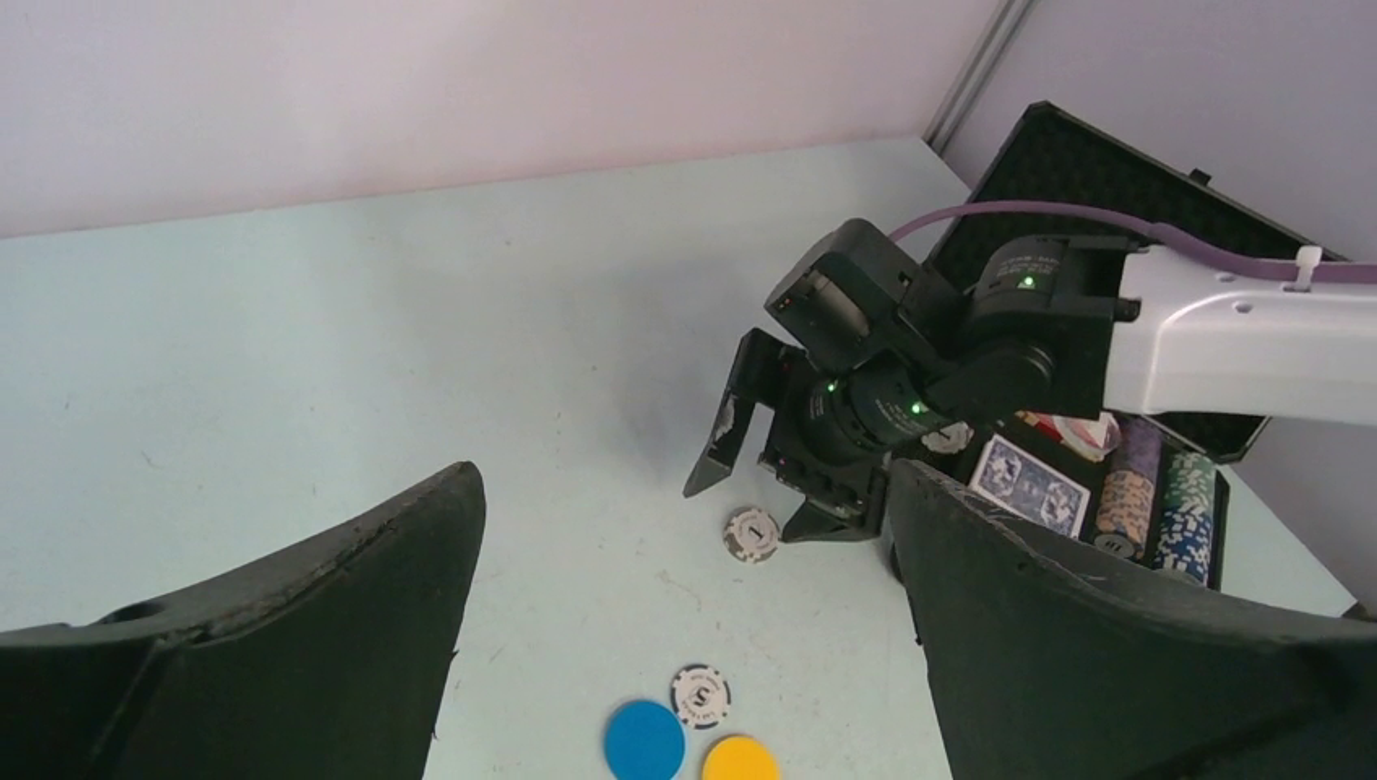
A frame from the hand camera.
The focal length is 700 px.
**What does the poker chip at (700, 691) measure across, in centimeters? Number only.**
3.9

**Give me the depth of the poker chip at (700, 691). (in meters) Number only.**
0.457

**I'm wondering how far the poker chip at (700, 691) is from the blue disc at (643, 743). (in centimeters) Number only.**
4.9

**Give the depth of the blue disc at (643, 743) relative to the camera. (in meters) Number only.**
0.430

